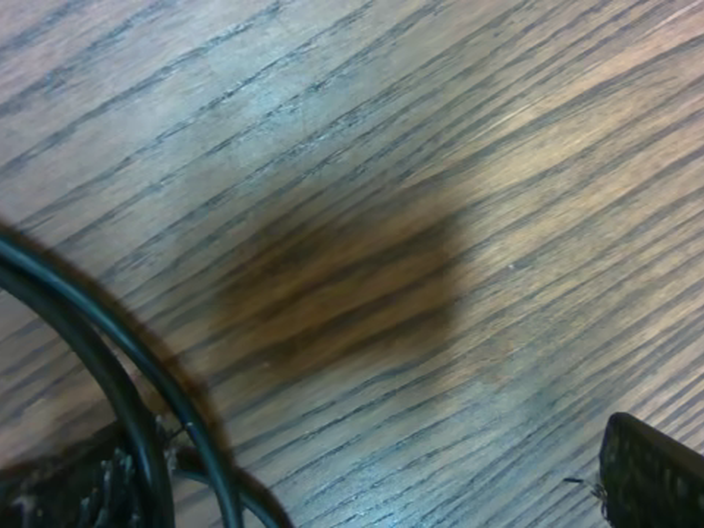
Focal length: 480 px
<question>What distance is the spot at (449, 486) from the camera at in mm?</question>
<answer>120 mm</answer>
<question>What distance is the spot at (310, 33) from the camera at in mm?</question>
<answer>103 mm</answer>
<question>What distance is the spot at (398, 96) from the camera at in mm?</question>
<answer>106 mm</answer>
<question>What distance is the spot at (280, 474) from the camera at in mm?</question>
<answer>115 mm</answer>
<question>What distance is the spot at (456, 276) from the camera at in mm?</question>
<answer>113 mm</answer>
<question>What distance is the spot at (96, 238) from the camera at in mm?</question>
<answer>104 mm</answer>
